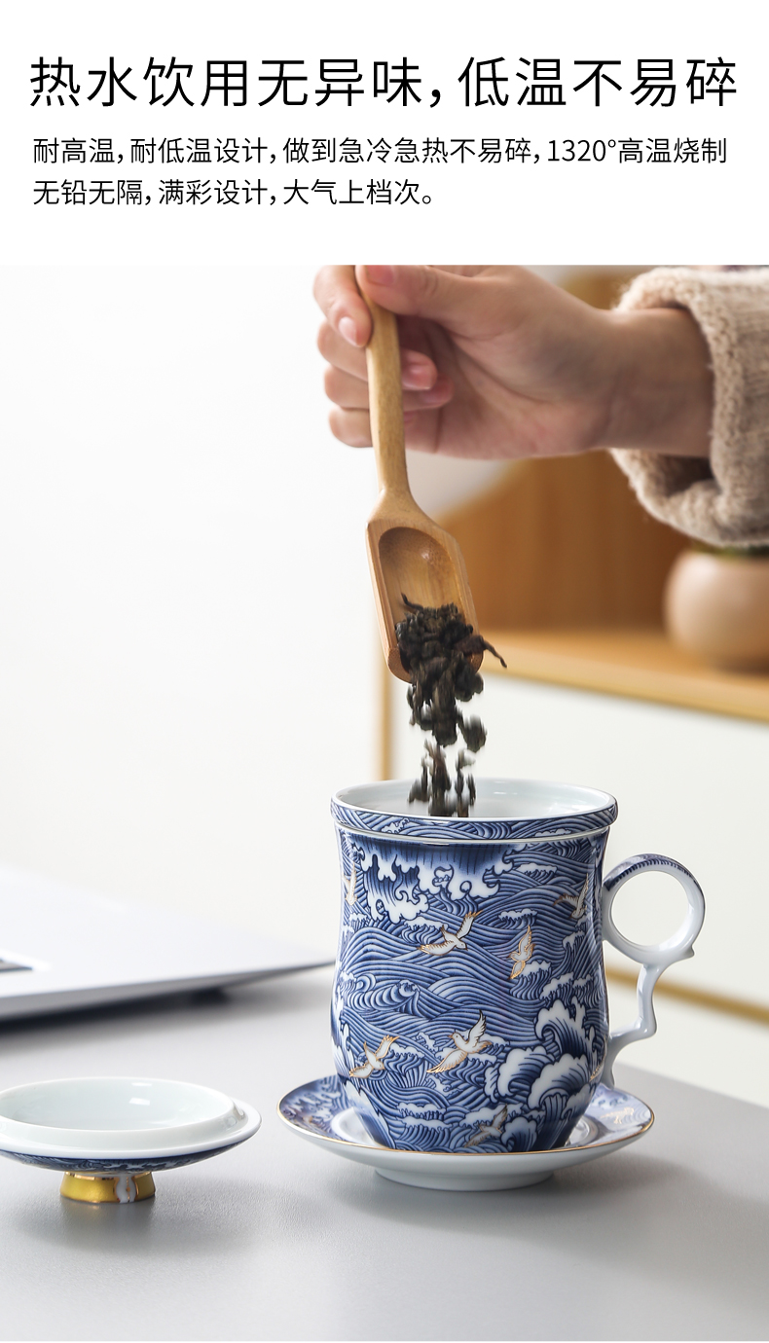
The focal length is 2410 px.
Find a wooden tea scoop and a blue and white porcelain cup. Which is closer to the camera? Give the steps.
Wooden tea scoop: at (398, 515), depth ≈ 91.9 cm
Blue and white porcelain cup: at (484, 961), depth ≈ 74.5 cm
Comparison: 74.5 < 91.9
Closer: blue and white porcelain cup
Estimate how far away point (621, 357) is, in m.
1.238
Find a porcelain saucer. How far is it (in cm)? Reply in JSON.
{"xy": [461, 1169], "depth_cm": 74.0}
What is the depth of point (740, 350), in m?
1.238
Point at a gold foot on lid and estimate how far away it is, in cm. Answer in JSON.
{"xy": [108, 1187], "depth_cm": 73.0}
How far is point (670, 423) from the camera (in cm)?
128.1
